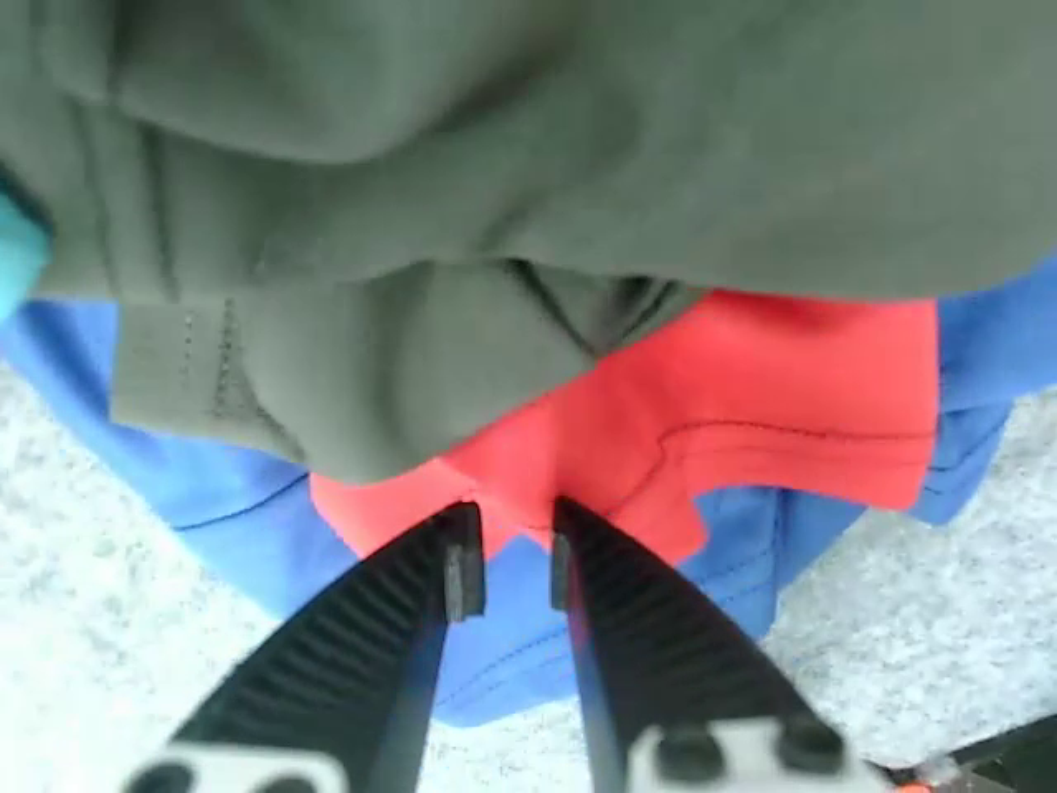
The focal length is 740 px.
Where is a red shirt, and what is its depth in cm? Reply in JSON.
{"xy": [742, 430], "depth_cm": 14.7}
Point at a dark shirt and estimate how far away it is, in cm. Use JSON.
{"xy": [497, 199], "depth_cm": 8.6}
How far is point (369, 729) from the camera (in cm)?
8.1
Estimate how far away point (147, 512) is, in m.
0.166
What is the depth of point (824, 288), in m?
0.088
